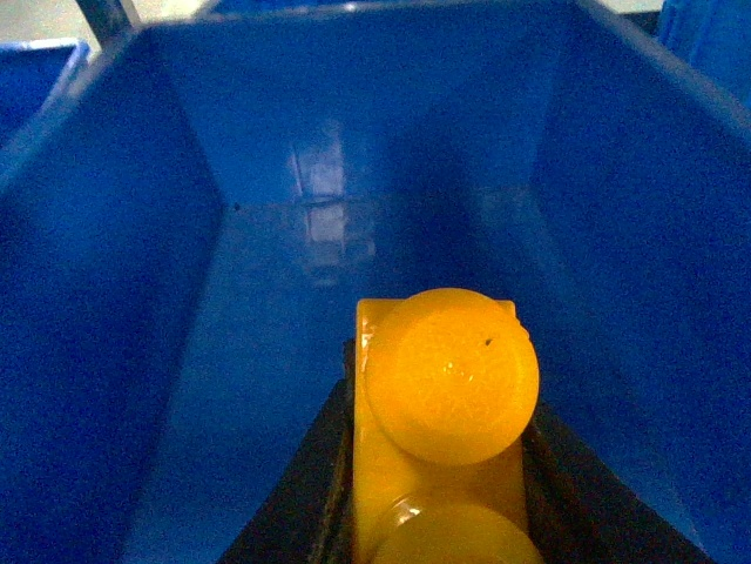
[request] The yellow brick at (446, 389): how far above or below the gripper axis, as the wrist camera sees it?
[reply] up 2.3 centimetres
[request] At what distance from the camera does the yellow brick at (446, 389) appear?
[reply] 6.9 centimetres
